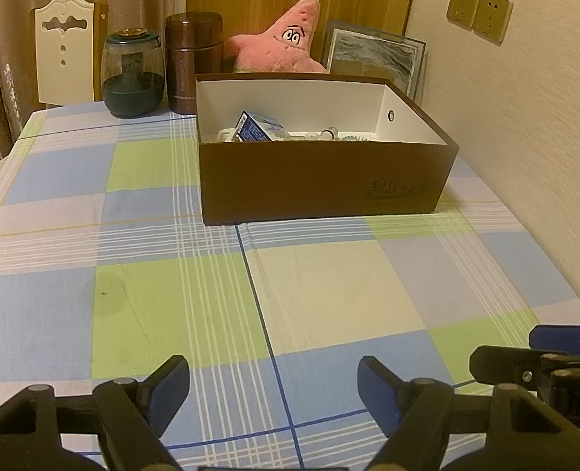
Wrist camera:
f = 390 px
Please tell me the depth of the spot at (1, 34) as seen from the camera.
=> 110.5 cm
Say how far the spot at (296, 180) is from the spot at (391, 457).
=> 42.4 cm
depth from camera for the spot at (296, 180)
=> 47.2 cm
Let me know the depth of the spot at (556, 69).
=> 46.2 cm
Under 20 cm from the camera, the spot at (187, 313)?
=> no
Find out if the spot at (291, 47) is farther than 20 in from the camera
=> yes
